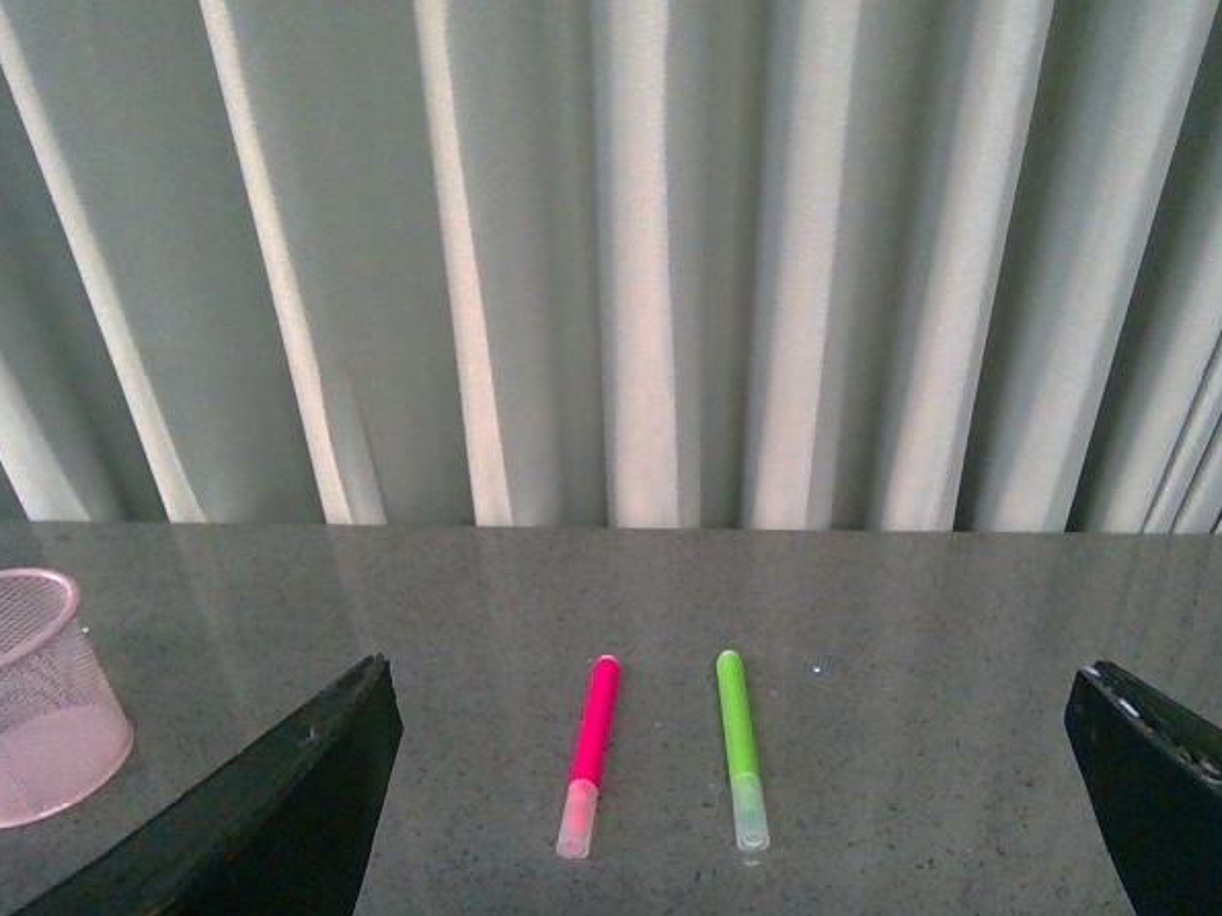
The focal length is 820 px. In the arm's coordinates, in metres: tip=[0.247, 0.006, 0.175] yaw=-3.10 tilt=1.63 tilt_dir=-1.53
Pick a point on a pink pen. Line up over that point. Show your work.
Pink pen: pixel (592, 752)
Going straight down, the gripper lands: below the image
Gap right in the image ≈ -0.046 m
Gap up in the image ≈ 0.246 m
Image right, in the arm's axes = (cos(yaw), sin(yaw)) = (cos(-3.10), sin(-3.10)) = (-0.999, -0.042)
Image up, in the arm's axes = (-sin(yaw), cos(yaw)) = (0.042, -0.999)
Move = gap right × image right + gap up × image up = -0.046 × (-0.999, -0.042) + 0.246 × (0.042, -0.999) = (0.056, -0.244) m
Target = tip + move = (0.247, 0.006) + (0.056, -0.244) = (0.303, -0.238) m
Length of the move = √(0.056² + (-0.244)²) = 0.250 m
Lined up before moving (within 0.02 m)? 0.250 ≥ 0.02, so no
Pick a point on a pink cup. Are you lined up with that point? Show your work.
Pink cup: pixel (54, 699)
Going straight down, the gripper lands: below the image
Gap right in the image ≈ -0.300 m
Gap up in the image ≈ 0.225 m
Image right, in the arm's axes = (cos(yaw), sin(yaw)) = (cos(-3.10), sin(-3.10)) = (-0.999, -0.042)
Image up, in the arm's axes = (-sin(yaw), cos(yaw)) = (0.042, -0.999)
Move = gap right × image right + gap up × image up = -0.300 × (-0.999, -0.042) + 0.225 × (0.042, -0.999) = (0.309, -0.212) m
Target = tip + move = (0.247, 0.006) + (0.309, -0.212) = (0.556, -0.206) m
Length of the move = √(0.309² + (-0.212)²) = 0.375 m
Lined up (within 0.02 m)? 0.375 ≥ 0.02, so no
